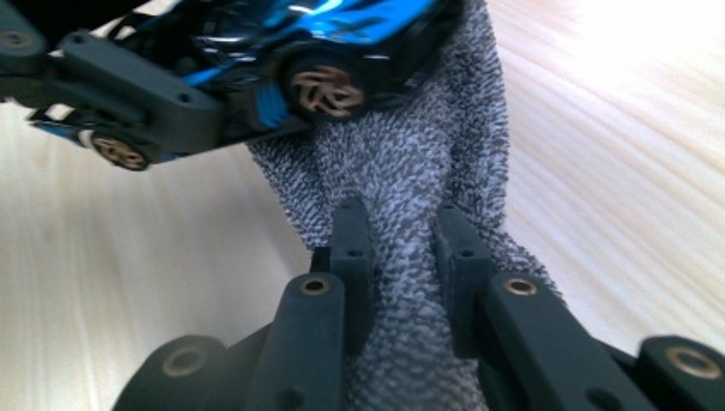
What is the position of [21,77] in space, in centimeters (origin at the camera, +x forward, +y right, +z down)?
(8.9, -8.2, -3.1)

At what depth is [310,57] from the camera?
0.085 meters

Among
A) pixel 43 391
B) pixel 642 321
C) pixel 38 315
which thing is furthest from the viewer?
pixel 38 315

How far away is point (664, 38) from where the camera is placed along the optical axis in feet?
0.679

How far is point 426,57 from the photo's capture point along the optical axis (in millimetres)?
96

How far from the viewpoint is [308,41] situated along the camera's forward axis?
83 millimetres

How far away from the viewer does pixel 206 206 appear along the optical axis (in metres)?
0.214

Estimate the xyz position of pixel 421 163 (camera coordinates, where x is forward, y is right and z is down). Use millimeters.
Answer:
(96, 15, -11)

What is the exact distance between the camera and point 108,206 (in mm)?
231

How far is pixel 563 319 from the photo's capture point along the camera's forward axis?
0.194 ft

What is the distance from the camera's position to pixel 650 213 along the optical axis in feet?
0.521

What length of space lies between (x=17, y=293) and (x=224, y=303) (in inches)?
5.24

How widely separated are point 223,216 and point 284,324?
0.163 meters

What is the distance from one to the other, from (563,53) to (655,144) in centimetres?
7.7

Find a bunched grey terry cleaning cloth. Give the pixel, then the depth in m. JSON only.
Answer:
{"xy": [411, 172], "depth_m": 0.096}

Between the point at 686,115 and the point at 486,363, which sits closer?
the point at 486,363

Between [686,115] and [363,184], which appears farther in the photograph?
[686,115]

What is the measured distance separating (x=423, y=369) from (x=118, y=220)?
0.718ft

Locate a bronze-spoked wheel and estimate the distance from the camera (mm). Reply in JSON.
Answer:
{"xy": [325, 91], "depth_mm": 92}
